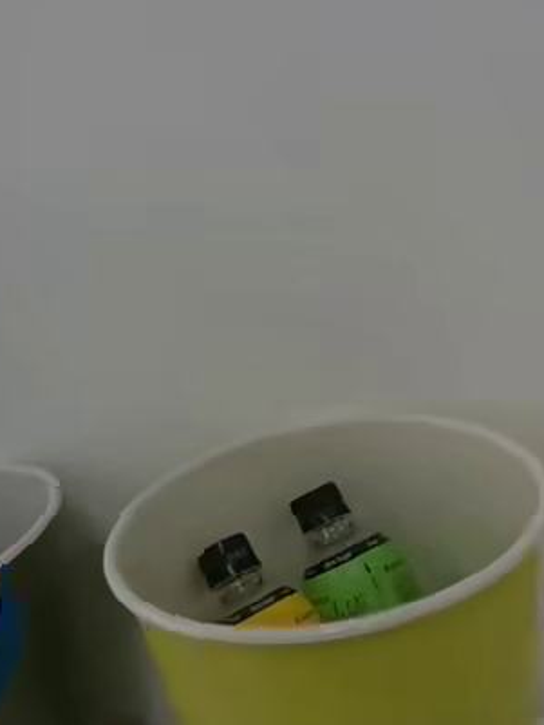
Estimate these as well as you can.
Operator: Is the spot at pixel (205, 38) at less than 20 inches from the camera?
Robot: yes
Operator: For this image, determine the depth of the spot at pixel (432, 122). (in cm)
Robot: The camera is 37.3 centimeters from the spot at pixel (432, 122).
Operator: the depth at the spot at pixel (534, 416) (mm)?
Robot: The spot at pixel (534, 416) sits about 410 millimeters away.
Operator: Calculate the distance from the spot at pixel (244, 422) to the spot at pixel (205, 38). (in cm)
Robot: Roughly 21.4 centimeters.
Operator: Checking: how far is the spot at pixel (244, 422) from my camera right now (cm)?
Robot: Estimated at 43.6 centimeters.
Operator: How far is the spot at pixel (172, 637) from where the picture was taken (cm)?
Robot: It's about 26.8 centimeters away.
